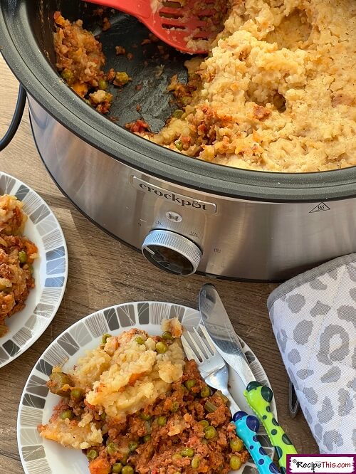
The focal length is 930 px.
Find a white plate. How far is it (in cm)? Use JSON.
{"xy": [68, 356], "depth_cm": 87.6}
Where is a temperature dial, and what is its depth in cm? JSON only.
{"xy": [171, 252], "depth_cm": 82.9}
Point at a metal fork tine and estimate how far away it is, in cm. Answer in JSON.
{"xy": [207, 339], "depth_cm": 87.8}
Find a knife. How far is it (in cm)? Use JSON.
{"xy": [243, 369], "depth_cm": 86.2}
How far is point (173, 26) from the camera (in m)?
0.968
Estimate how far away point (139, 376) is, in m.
0.840
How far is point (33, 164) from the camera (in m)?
0.988
